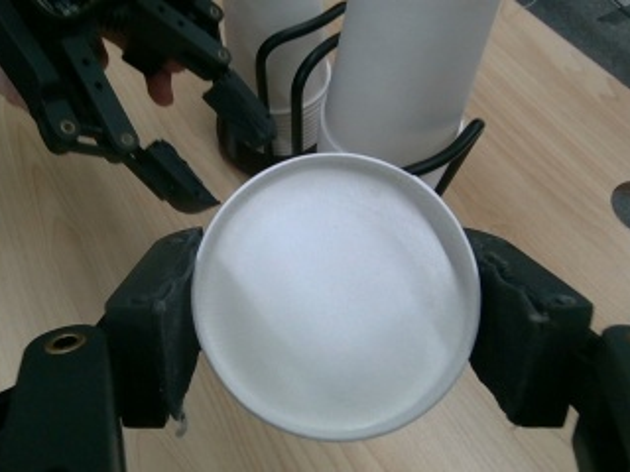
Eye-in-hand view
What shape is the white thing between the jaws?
It is round.

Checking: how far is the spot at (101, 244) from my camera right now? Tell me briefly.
309 millimetres from the camera.

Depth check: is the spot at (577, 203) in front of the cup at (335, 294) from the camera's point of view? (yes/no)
no

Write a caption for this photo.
A black gripper holds a round white object above a wooden table.

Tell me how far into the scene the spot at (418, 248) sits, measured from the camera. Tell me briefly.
The depth is 86 millimetres.

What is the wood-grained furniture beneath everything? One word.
Table

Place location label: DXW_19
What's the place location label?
The place location label is DXW_19.

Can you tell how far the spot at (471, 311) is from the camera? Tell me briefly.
It's about 83 millimetres away.

